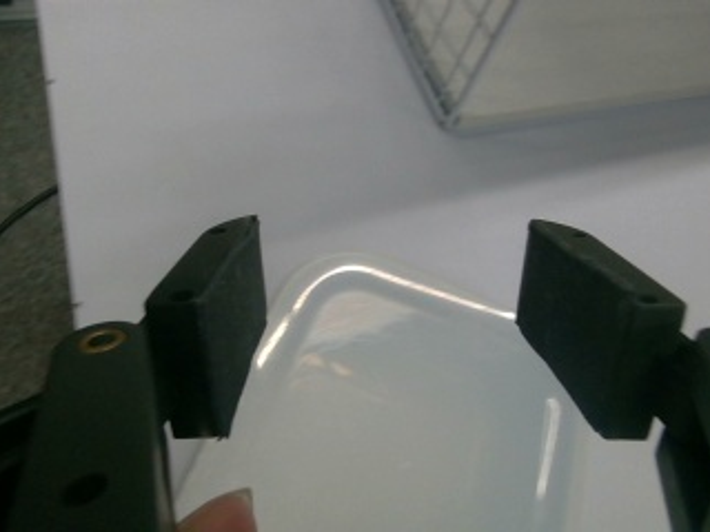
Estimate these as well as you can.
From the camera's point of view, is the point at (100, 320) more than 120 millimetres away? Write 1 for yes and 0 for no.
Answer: 1
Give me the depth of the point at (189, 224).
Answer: It's about 22.8 centimetres away.
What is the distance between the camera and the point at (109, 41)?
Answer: I'd say 26.4 centimetres.
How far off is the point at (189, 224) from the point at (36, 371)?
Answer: They're about 70.4 centimetres apart.
